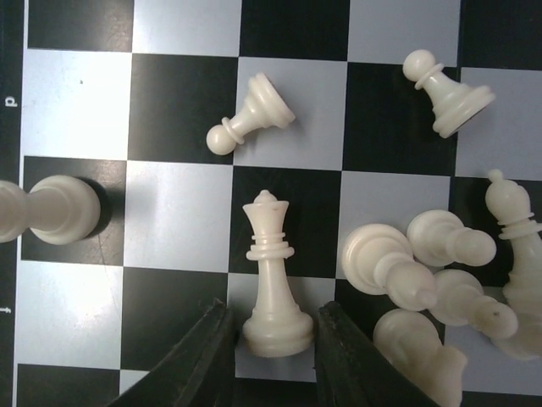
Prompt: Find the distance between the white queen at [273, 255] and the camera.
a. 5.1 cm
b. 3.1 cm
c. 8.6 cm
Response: c. 8.6 cm

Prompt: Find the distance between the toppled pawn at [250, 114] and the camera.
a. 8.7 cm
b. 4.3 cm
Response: a. 8.7 cm

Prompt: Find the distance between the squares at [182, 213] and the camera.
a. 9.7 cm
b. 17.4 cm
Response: a. 9.7 cm

